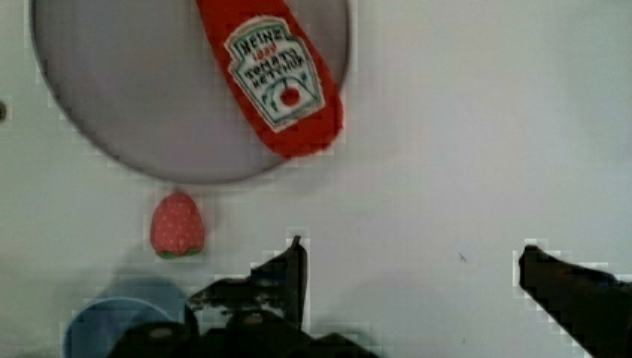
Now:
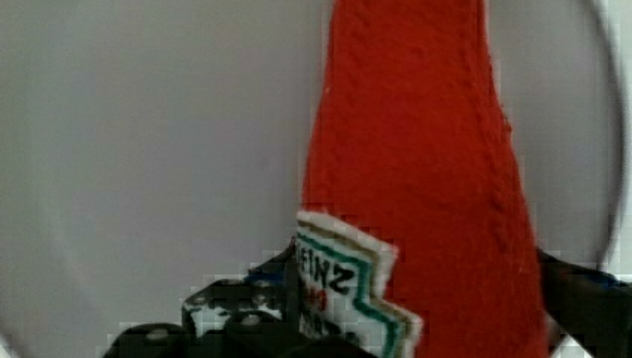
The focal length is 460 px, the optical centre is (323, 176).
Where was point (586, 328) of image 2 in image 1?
on the gripper
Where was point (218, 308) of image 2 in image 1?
on the gripper
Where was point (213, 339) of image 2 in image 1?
on the gripper
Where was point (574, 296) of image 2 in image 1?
on the gripper
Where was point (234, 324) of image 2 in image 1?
on the gripper
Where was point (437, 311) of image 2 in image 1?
out of view
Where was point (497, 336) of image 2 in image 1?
out of view
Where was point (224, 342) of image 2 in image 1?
on the gripper
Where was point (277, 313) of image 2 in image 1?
on the gripper
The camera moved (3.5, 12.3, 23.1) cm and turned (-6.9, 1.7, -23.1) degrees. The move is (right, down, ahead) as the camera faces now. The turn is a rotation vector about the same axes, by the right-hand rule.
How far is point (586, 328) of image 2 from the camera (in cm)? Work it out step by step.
In image 1: it moves with the camera, so can't triangulate
Estimated depth: about 13.7 cm
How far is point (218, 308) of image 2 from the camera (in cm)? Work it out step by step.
In image 1: it moves with the camera, so can't triangulate
Estimated depth: about 11.1 cm
